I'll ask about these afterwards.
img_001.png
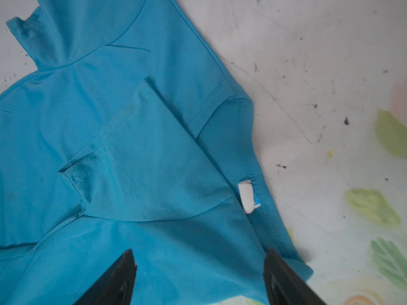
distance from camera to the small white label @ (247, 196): 16 cm
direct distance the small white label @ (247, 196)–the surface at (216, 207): 3 cm
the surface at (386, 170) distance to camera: 14 cm
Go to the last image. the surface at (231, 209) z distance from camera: 16 cm
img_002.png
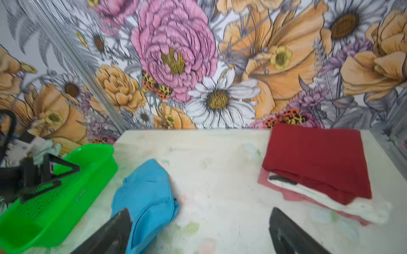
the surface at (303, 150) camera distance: 41 cm
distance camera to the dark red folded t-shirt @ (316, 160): 38 cm
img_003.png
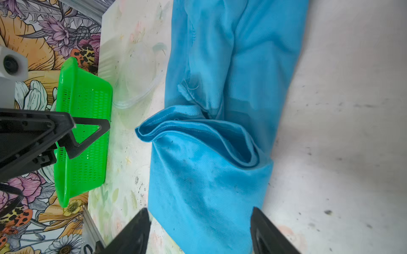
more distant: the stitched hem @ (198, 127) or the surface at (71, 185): The surface at (71, 185)
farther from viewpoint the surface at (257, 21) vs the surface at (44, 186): The surface at (44, 186)
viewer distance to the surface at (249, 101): 15 cm
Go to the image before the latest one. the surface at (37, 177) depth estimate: 31 cm
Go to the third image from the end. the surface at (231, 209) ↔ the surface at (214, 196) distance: 2 cm
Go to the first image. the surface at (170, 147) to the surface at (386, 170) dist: 18 cm
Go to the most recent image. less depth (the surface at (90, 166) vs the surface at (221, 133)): The surface at (221, 133)
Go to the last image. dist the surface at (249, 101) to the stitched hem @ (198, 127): 6 cm
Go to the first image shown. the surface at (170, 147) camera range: 17 cm
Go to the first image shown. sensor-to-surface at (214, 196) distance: 16 cm
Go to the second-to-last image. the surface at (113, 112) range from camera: 85 cm
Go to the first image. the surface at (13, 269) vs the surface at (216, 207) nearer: The surface at (216, 207)
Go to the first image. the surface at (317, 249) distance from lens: 15 cm
